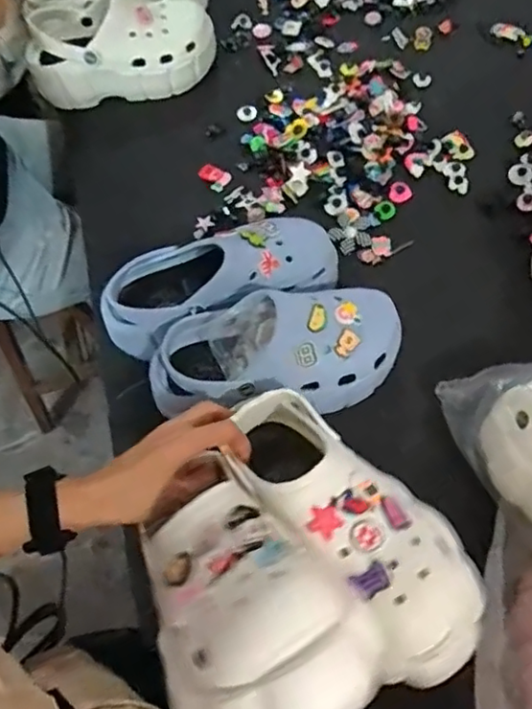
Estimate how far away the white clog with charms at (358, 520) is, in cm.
48.7
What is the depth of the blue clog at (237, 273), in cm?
65.0
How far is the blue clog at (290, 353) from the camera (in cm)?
60.9
